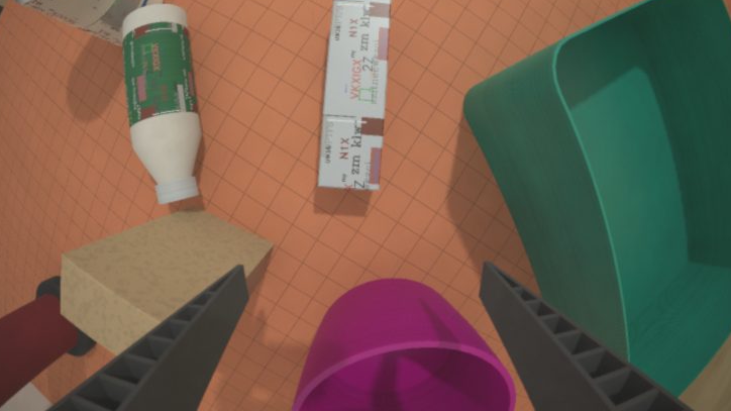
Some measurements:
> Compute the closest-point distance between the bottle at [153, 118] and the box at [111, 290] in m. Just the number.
0.008
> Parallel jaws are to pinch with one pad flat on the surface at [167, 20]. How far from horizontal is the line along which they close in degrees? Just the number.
39
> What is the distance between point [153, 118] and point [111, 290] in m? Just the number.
0.118
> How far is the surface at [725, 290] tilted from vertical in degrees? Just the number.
0
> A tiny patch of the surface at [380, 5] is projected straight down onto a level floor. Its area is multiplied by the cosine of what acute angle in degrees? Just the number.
0
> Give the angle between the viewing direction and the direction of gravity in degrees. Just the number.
9
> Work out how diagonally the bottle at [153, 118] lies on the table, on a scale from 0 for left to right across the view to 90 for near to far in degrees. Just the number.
78
